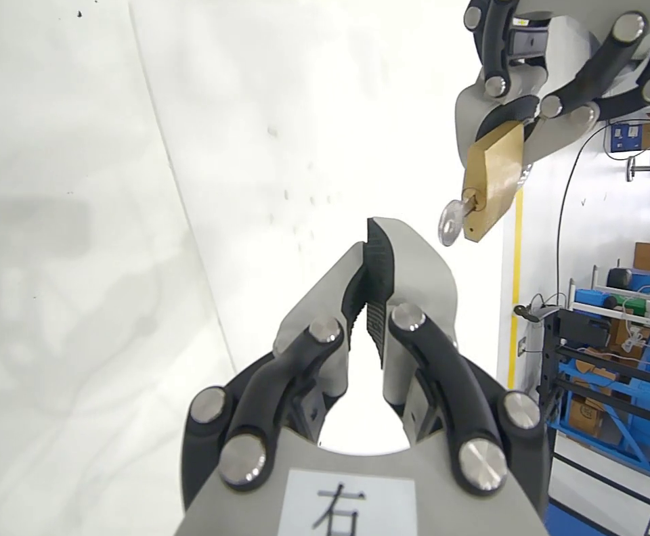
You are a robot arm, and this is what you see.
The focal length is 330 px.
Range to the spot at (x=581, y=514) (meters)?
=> 2.579m
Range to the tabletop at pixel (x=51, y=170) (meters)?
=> 0.188m
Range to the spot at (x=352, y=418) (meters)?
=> 0.352m
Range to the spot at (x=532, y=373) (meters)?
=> 2.441m
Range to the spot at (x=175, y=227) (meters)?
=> 0.229m
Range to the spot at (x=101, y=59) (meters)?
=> 0.187m
